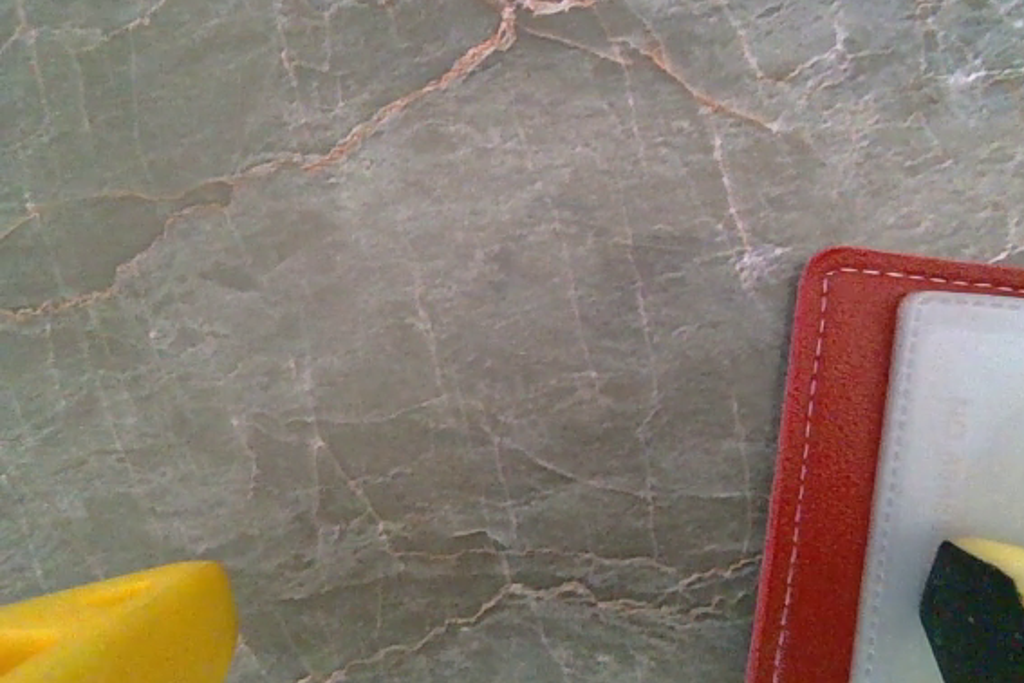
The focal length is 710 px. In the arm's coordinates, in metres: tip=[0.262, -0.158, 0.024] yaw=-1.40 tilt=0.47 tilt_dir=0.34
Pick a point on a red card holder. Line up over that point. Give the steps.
Red card holder: pixel (853, 288)
Spot straight below the gripper: (587, 542)
Offset right in the image ≈ 0.040 m
Offset up in the image ≈ 0.038 m
Image right, in the arm's axes = (cos(yaw), sin(yaw)) = (cos(-1.40), sin(-1.40)) = (0.170, -0.985)
Image up, in the arm's axes = (-sin(yaw), cos(yaw)) = (0.985, 0.170)
Move = offset right * image right + offset up * image up = 0.040 * (0.170, -0.985) + 0.038 * (0.985, 0.170) = (0.044, -0.033) m
New position = tip + move = (0.262, -0.158) + (0.044, -0.033) = (0.306, -0.191) m
Distance to move = sqrt(0.044^2 + (-0.033)^2) = 0.055 m
Lined up already (within 0.02 m)? 0.055 >= 0.02, so no
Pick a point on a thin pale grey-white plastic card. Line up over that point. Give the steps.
Thin pale grey-white plastic card: pixel (1021, 400)
Spot straight below the gripper: (587, 542)
Offset right in the image ≈ 0.063 m
Offset up in the image ≈ 0.022 m
Image right, in the arm's axes = (cos(yaw), sin(yaw)) = (cos(-1.40), sin(-1.40)) = (0.170, -0.985)
Image up, in the arm's axes = (-sin(yaw), cos(yaw)) = (0.985, 0.170)
Move = offset right * image right + offset up * image up = 0.063 * (0.170, -0.985) + 0.022 * (0.985, 0.170) = (0.032, -0.058) m
New position = tip + move = (0.262, -0.158) + (0.032, -0.058) = (0.294, -0.216) m
Distance to move = sqrt(0.032^2 + (-0.058)^2) = 0.066 m
Lined up already (within 0.02 m)? 0.066 >= 0.02, so no
